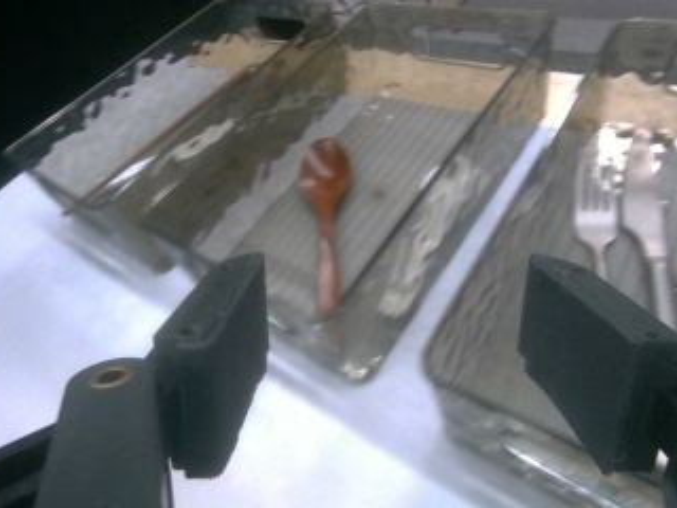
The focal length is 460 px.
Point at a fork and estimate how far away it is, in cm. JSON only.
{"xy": [595, 189], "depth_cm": 29.9}
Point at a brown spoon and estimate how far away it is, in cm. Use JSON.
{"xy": [324, 183], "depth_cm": 33.7}
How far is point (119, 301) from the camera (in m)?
0.344
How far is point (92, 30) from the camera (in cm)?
57.1
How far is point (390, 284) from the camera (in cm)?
23.2
